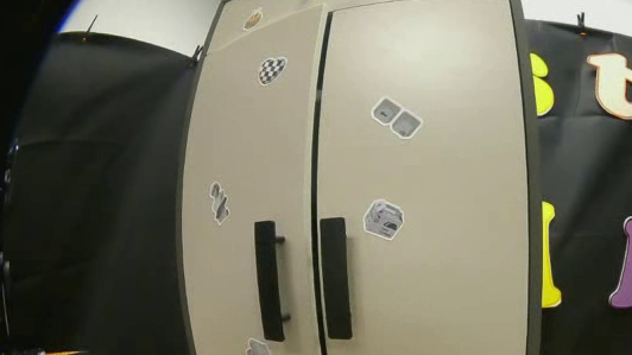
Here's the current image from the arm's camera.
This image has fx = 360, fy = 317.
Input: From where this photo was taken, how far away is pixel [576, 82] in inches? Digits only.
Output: 30.1
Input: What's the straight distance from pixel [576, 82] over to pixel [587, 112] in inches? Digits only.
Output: 4.3
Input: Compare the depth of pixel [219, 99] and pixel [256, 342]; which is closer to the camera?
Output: pixel [256, 342]
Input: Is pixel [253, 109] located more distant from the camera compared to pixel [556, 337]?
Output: no
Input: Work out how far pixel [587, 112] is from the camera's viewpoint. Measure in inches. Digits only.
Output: 29.1
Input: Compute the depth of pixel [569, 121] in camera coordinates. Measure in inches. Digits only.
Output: 29.7
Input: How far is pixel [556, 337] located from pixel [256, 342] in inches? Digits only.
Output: 29.4
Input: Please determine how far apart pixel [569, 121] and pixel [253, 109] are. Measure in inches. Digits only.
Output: 29.9
